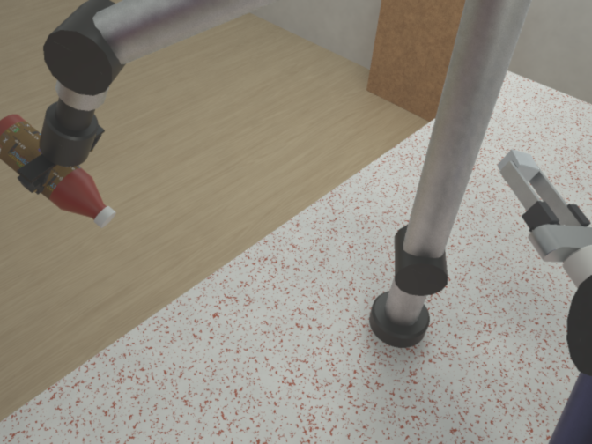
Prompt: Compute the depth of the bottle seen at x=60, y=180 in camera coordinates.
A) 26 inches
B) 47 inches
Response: A

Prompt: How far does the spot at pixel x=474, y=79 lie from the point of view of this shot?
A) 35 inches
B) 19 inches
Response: B

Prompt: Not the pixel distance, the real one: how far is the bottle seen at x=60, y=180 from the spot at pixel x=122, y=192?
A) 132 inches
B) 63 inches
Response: B

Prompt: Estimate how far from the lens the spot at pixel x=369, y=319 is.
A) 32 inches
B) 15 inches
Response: A

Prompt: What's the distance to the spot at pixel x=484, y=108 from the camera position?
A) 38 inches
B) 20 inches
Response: B

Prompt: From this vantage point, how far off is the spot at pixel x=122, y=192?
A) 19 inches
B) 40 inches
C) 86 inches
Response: C

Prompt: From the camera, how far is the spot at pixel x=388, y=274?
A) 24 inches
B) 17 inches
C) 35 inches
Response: C

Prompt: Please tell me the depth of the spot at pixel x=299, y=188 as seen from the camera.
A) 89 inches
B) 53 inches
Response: A

